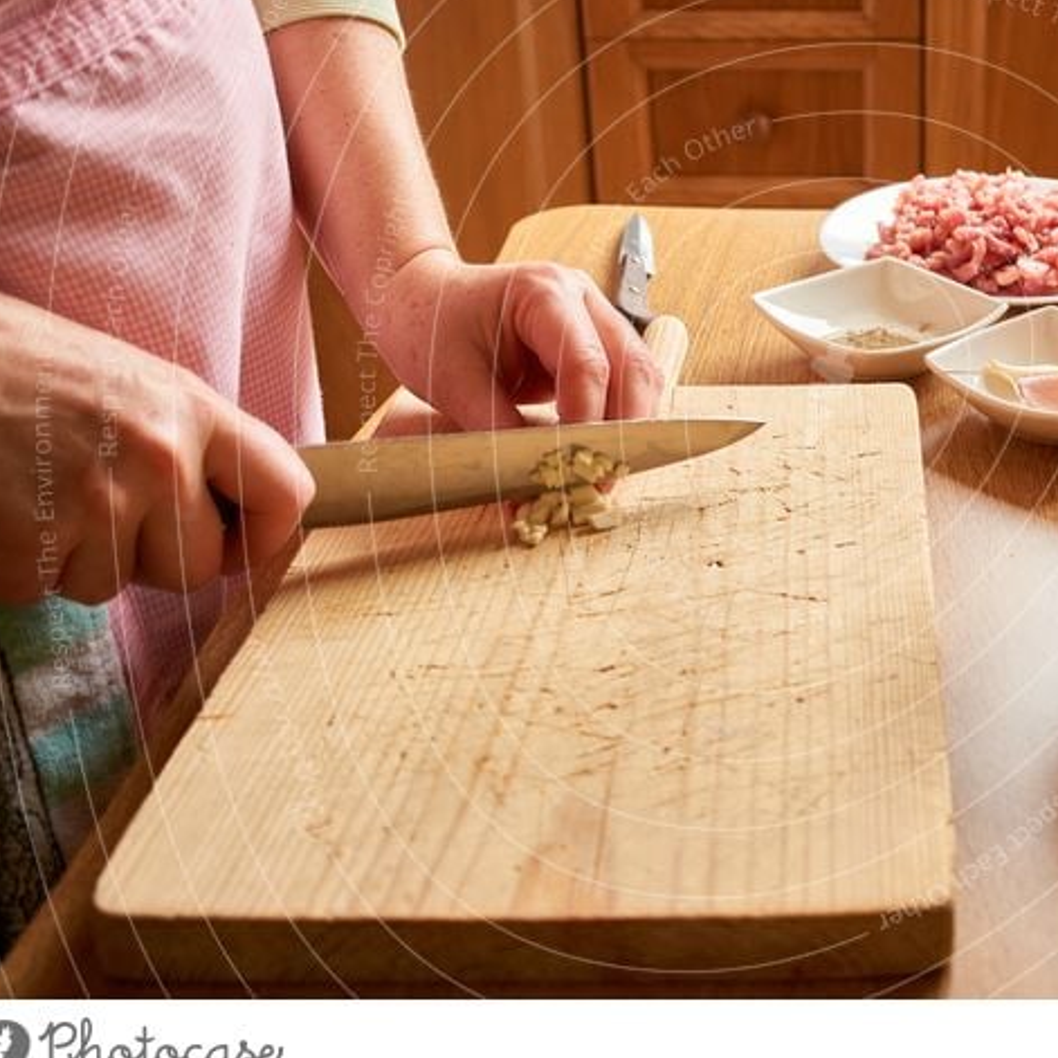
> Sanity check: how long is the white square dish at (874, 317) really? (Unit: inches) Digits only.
5.1
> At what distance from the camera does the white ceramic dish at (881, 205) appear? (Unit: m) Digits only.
1.368
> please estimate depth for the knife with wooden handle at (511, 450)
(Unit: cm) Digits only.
95.7
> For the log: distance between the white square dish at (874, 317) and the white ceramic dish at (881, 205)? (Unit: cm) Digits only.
15.6
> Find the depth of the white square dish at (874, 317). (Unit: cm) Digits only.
123.2
